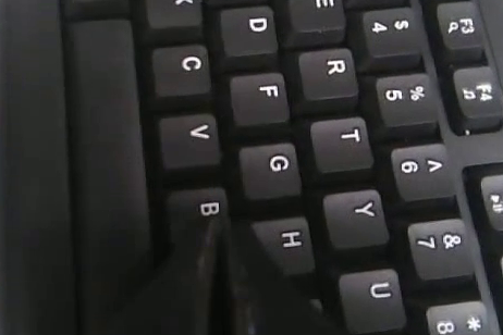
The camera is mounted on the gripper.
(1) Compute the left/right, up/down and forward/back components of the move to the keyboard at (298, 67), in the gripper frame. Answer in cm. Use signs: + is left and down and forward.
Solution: -2.1, -4.2, 3.7
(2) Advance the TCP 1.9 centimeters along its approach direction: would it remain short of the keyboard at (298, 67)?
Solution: yes
